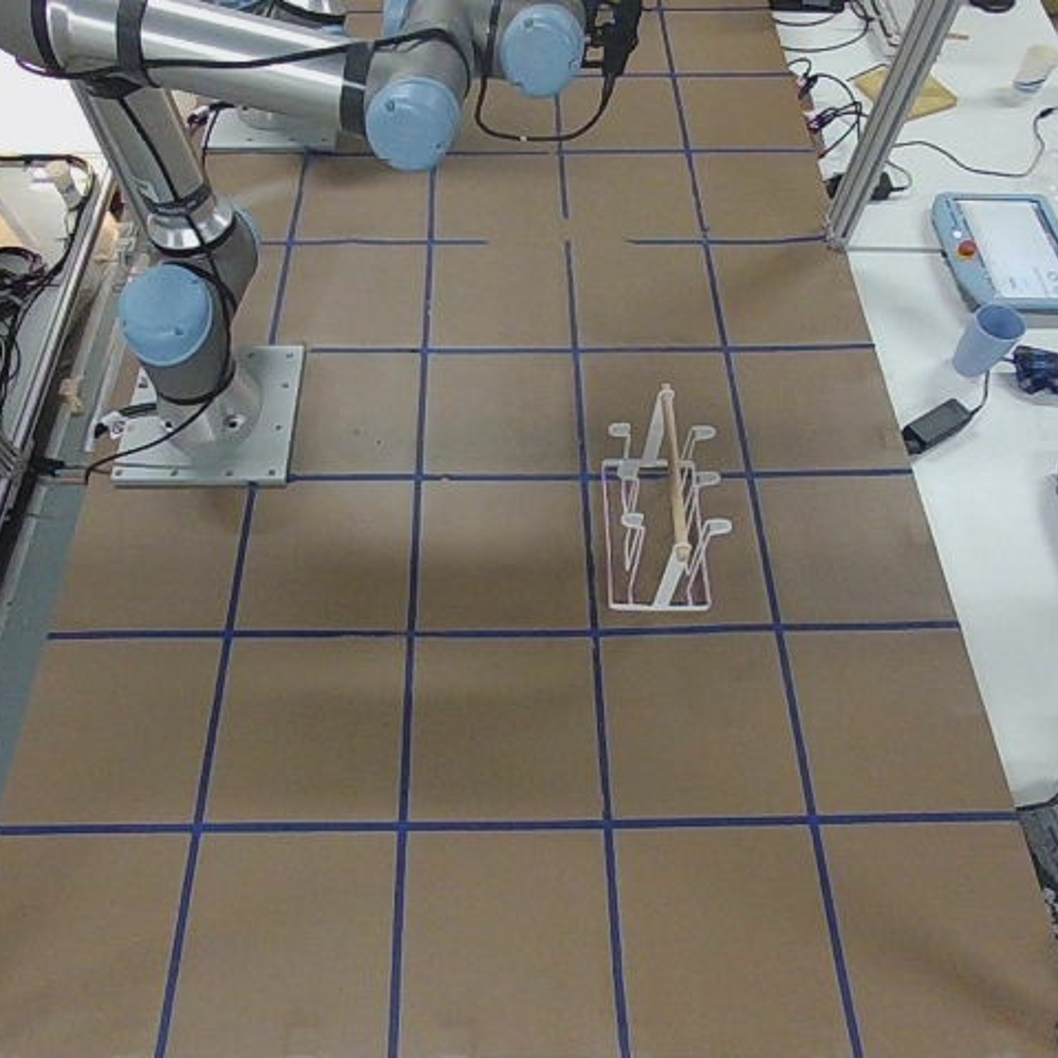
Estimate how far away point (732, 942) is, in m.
0.884
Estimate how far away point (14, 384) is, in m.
2.090
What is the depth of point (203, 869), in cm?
92.4
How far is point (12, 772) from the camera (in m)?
0.981
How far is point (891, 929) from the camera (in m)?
0.887
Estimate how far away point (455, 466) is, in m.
1.188
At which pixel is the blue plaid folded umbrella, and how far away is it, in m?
(1043, 373), 1.324 m
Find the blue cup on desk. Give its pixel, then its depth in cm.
(992, 331), 130.3 cm
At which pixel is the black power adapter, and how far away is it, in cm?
(951, 413), 130.0 cm
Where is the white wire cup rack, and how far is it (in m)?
(657, 541), 1.112 m
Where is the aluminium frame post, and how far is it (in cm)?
(924, 45), 109.9 cm
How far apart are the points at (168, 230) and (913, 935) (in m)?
1.220
